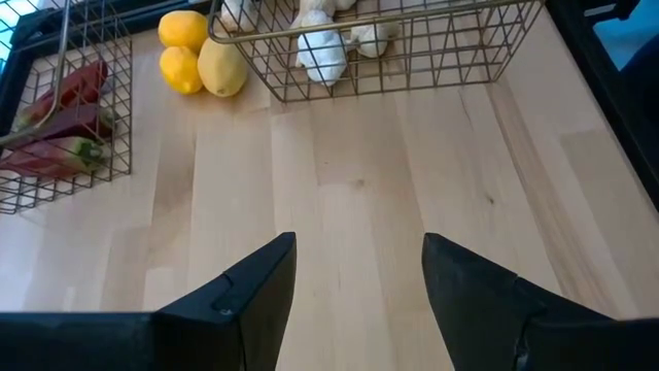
Depth to pixel <474, 334>, please.
A) 1.6 cm
B) 7.5 cm
C) 4.5 cm
D) 2.7 cm
Answer:
B
How far back from the lens is pixel <406, 247>?
A) 29.8 cm
B) 52.1 cm
Answer:
A
Camera distance of pixel <163, 339>?
A) 5.1 cm
B) 3.6 cm
Answer:
B
Seen from the camera, which is farther off, pixel <50, 48> or pixel <503, 183>?
A) pixel <503, 183>
B) pixel <50, 48>
Answer:
B
How far is pixel <607, 302> from me, looking through this camera?
A) 14.9 cm
B) 25.4 cm
Answer:
B
So how far away from us is pixel <484, 310> in this picture?
A) 4.4 cm
B) 7.1 cm
C) 2.7 cm
D) 11.6 cm
Answer:
B
